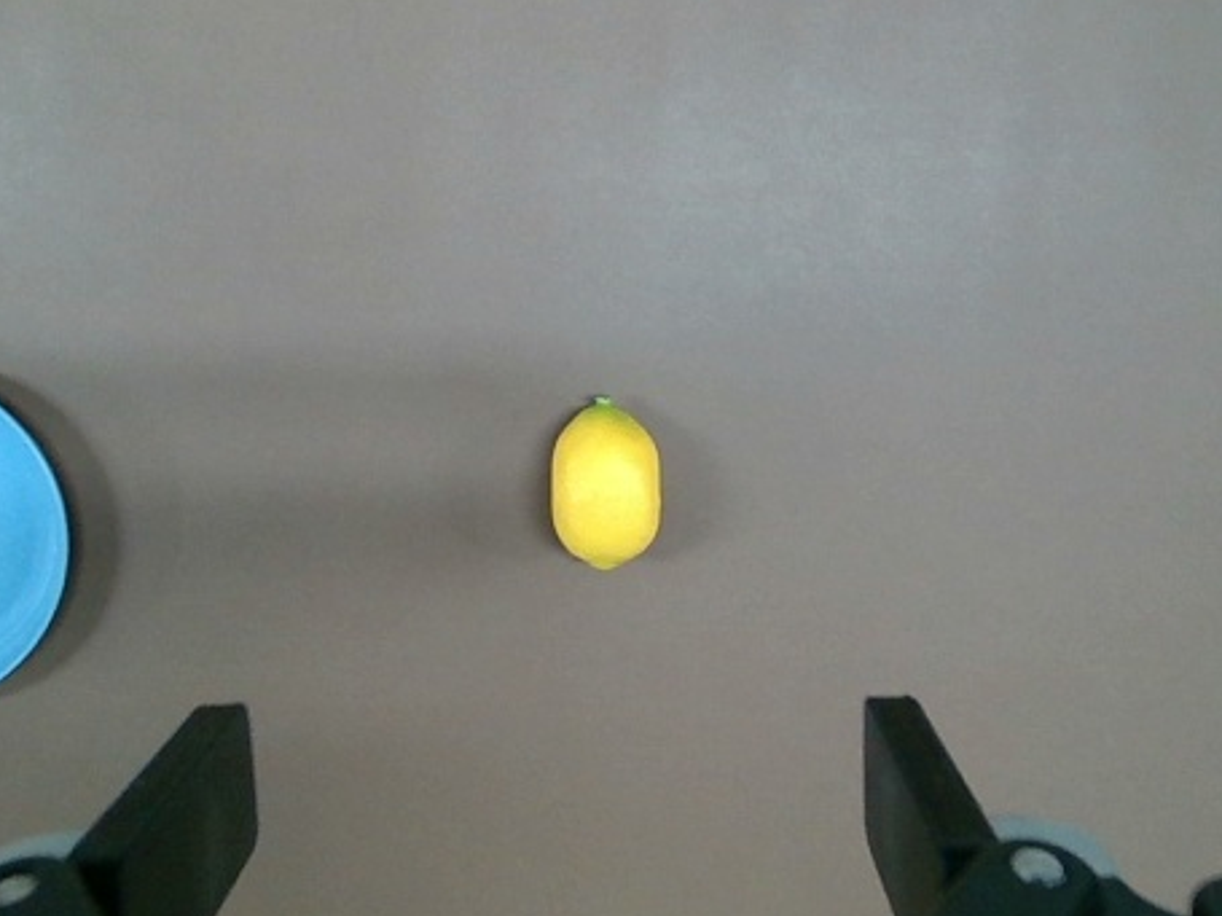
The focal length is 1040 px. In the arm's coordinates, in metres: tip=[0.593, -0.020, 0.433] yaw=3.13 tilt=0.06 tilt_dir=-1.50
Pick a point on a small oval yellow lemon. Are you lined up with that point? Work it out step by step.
Small oval yellow lemon: at (602, 458)
Spot straight below the gripper: (607, 394)
Offset right in the image: about -0.002 m
Offset up in the image: about -0.028 m
Image right, in the arm's axes = (cos(yaw), sin(yaw)) = (cos(3.13), sin(3.13)) = (-1.000, 0.012)
Image up, in the arm's axes = (-sin(yaw), cos(yaw)) = (-0.012, -1.000)
Move = offset right * image right + offset up * image up = -0.002 * (-1.000, 0.012) + (-0.028) * (-0.012, -1.000) = (0.002, 0.028) m
Goal = tip + move = (0.593, -0.020) + (0.002, 0.028) = (0.595, 0.008) m
Length of the move = sqrt(0.002^2 + 0.028^2) = 0.028 m
Lined up (within 0.02 m)? 0.028 >= 0.02, so no
